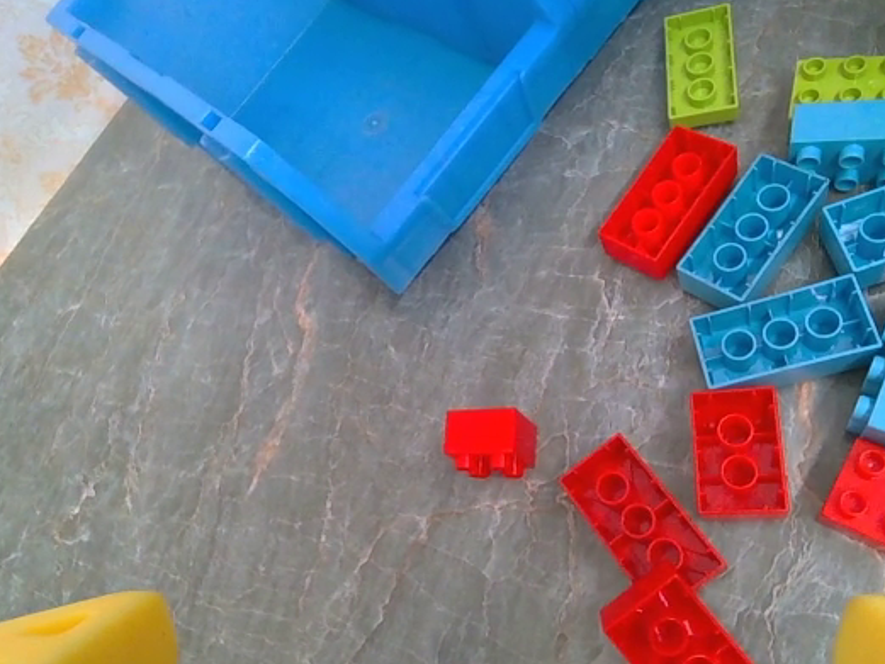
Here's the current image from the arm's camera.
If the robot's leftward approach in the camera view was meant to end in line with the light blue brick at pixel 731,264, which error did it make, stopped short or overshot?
Overshot.

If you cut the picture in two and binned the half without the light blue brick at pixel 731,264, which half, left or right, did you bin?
Left.

